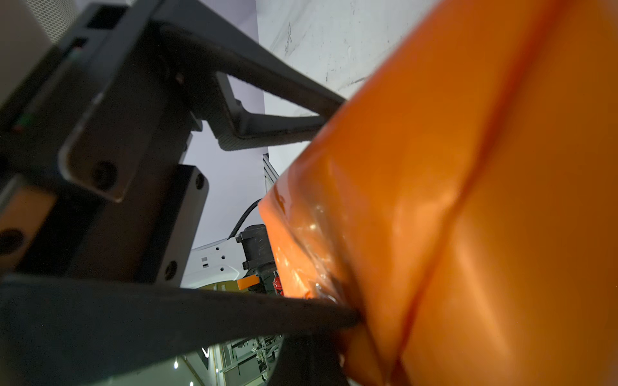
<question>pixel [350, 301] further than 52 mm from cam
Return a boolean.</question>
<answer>true</answer>
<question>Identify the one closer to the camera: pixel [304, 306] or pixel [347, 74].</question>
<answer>pixel [304, 306]</answer>
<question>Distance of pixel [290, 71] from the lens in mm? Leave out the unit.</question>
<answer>83</answer>
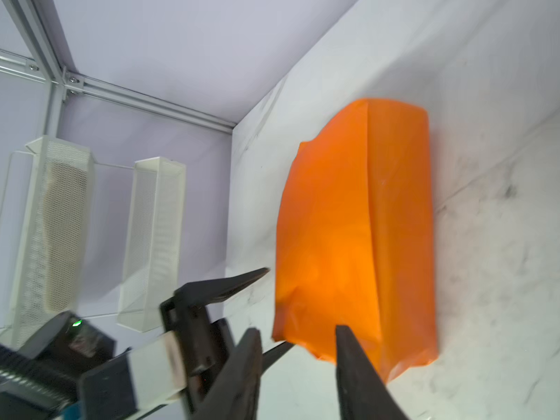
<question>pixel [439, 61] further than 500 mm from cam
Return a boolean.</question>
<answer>false</answer>
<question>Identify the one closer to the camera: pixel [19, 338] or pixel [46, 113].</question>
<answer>pixel [19, 338]</answer>
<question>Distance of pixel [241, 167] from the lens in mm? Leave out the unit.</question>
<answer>623</answer>
